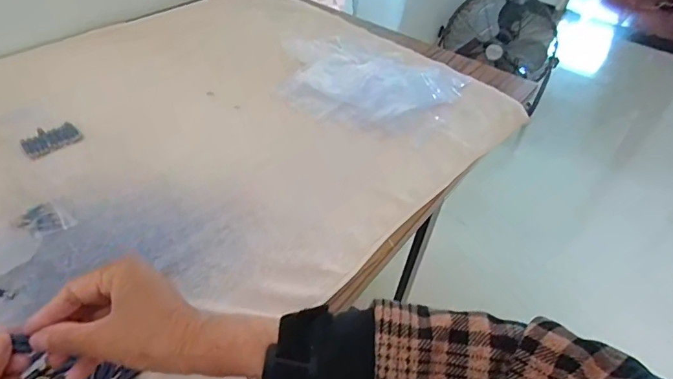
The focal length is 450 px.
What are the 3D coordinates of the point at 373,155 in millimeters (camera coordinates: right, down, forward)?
(49, -46, 610)

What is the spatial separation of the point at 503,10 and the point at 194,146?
1.81 meters

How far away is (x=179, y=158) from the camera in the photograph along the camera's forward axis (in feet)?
1.88

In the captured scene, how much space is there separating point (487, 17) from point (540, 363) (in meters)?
1.92

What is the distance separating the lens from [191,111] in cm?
64.2

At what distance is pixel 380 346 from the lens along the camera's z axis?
0.932ft

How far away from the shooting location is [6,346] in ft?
0.94

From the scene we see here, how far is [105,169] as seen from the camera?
1.787ft

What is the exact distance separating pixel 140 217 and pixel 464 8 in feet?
6.65

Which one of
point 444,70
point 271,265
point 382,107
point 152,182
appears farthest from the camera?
point 444,70

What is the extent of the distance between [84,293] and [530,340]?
29.7cm

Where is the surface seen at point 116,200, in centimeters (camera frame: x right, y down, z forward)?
(-25.3, 1.3, 50.8)

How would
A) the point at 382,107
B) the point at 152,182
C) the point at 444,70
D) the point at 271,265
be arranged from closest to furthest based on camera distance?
the point at 271,265
the point at 152,182
the point at 382,107
the point at 444,70

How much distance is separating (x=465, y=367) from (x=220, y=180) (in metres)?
0.38

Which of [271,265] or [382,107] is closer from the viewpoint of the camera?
[271,265]

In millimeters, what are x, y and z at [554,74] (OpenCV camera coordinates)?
(1105, -583, 2304)

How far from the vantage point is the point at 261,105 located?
679 millimetres

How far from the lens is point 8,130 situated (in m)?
0.57

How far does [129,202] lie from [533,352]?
0.43 metres

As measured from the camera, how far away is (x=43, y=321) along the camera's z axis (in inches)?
11.70

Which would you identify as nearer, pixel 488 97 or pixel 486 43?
pixel 488 97

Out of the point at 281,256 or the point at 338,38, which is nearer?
the point at 281,256

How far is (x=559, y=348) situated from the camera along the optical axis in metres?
0.28
